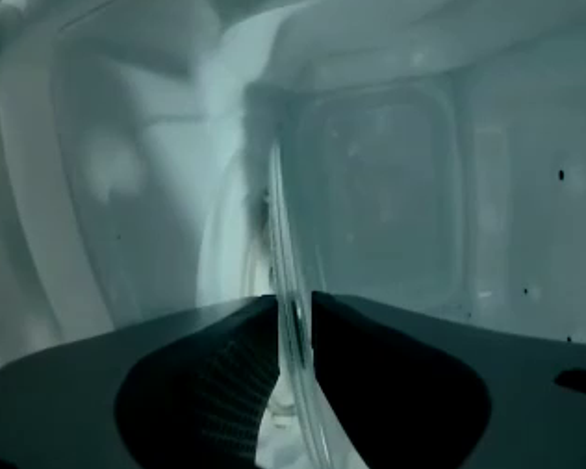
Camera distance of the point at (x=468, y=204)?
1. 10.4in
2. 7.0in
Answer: 1
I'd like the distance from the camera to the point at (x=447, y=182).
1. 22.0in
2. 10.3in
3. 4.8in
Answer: 2
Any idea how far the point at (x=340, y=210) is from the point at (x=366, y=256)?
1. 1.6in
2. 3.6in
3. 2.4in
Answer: 3
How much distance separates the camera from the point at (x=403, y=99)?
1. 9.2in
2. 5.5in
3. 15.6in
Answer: 1
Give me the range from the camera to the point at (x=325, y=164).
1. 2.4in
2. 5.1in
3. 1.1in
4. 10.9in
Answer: 4
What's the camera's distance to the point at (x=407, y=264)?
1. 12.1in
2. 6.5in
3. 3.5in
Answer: 1
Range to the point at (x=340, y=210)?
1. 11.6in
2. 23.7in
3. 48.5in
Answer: 1
